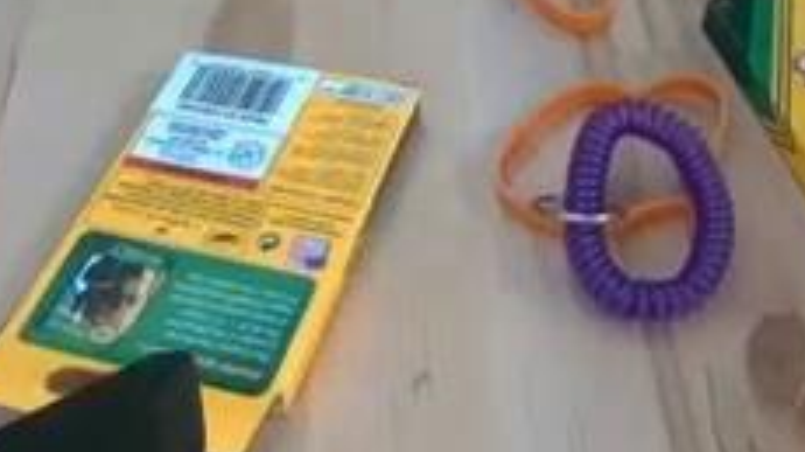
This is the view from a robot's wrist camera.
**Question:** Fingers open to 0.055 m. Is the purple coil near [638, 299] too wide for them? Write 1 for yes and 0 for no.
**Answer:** 0

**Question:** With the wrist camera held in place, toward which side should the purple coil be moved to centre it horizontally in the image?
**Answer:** Left

